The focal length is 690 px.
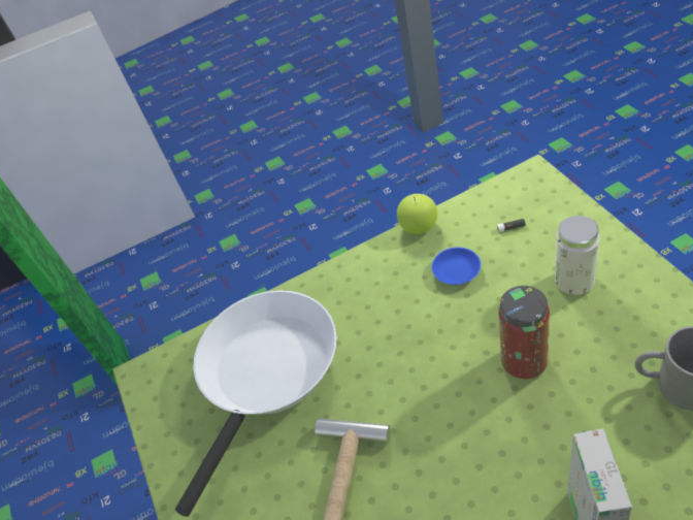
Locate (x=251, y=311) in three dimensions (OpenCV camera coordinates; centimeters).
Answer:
(-16.7, 8.9, 122.1)

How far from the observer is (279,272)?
2506 mm

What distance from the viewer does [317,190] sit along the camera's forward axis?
9.075 ft

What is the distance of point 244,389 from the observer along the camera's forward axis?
3.735 feet

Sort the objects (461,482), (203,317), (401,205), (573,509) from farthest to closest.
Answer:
(203,317), (401,205), (461,482), (573,509)

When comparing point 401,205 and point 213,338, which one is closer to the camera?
point 213,338

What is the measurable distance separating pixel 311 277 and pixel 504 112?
185.2cm

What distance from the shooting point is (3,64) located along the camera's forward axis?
2134 millimetres

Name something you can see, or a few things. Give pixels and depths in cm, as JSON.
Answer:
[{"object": "pan", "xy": [259, 365], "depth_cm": 116.4}, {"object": "hammer", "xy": [347, 455], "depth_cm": 100.0}, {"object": "box", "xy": [596, 480], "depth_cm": 75.9}, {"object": "jar", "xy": [524, 331], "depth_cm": 95.5}]

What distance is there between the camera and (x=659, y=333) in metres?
1.056

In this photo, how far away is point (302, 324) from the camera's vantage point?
120.4 centimetres

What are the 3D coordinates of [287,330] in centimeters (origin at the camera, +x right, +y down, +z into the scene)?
(-10.3, 12.2, 120.2)

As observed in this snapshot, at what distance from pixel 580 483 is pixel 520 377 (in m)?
0.245

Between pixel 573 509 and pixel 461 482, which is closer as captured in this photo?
pixel 573 509

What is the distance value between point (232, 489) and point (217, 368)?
0.219 meters

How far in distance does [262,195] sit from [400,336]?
1758 mm

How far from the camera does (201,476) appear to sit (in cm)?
98.1

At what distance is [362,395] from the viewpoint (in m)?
1.090
